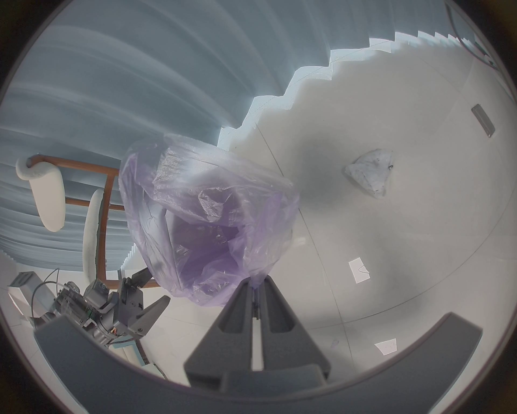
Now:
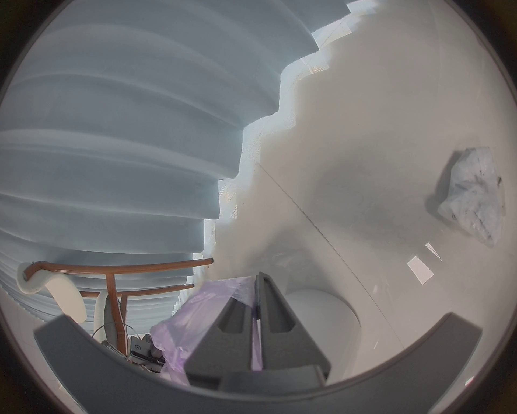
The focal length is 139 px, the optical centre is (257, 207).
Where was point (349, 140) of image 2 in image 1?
[314, 128]
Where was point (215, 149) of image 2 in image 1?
[232, 104]
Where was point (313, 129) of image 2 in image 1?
[298, 115]
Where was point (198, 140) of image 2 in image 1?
[224, 93]
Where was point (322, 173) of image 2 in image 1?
[293, 141]
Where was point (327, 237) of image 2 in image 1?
[284, 175]
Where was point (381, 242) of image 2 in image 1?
[312, 183]
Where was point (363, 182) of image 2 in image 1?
[312, 151]
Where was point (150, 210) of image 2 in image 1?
[169, 130]
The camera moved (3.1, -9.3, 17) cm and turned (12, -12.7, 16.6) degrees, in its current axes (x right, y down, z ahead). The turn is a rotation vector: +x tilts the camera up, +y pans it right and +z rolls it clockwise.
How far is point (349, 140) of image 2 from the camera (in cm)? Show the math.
In image 1: (314, 128)
Lens distortion: too large to triangulate
Estimated depth ~ 19.2 cm
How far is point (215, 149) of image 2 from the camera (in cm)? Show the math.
In image 1: (232, 104)
Lens distortion: too large to triangulate
Estimated depth ~ 31.7 cm
